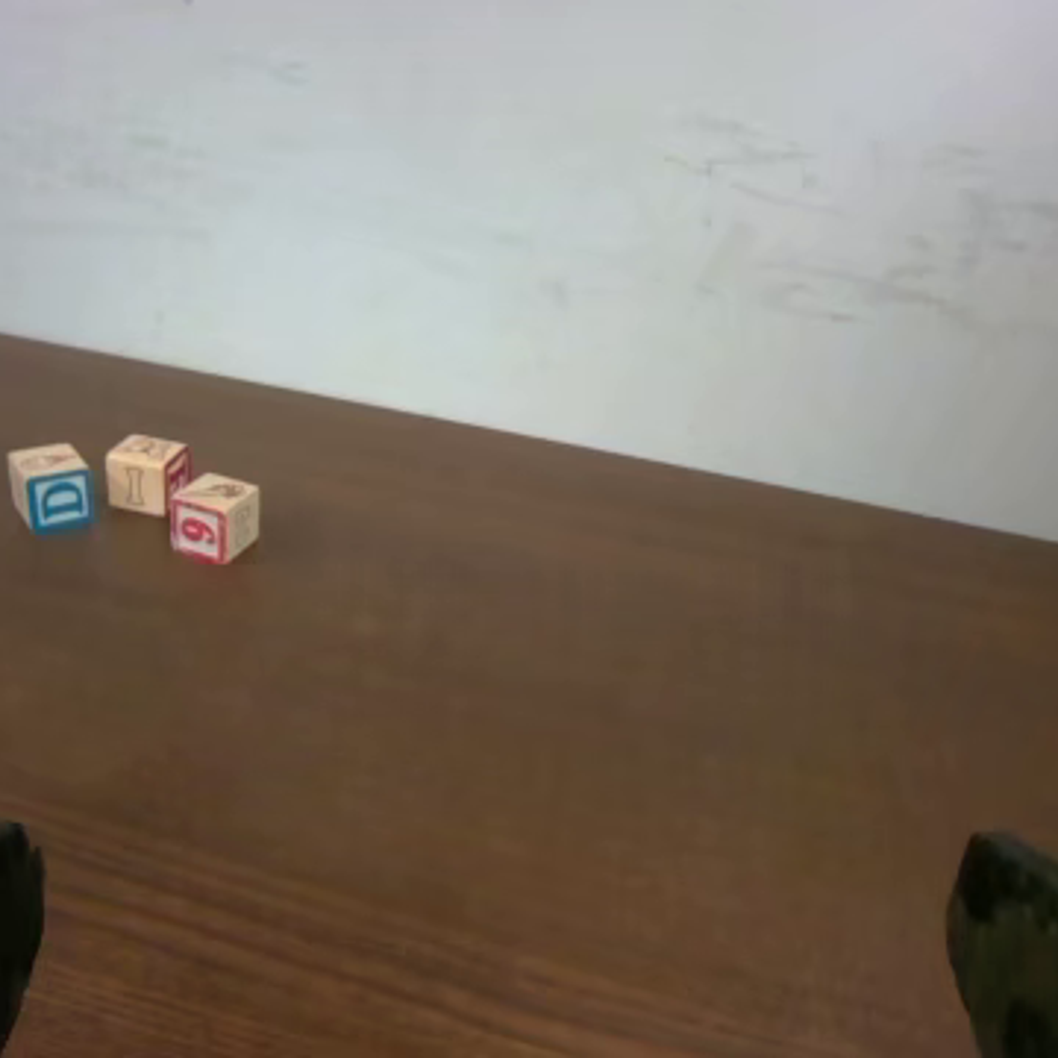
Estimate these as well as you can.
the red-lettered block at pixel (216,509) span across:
4.1 centimeters.
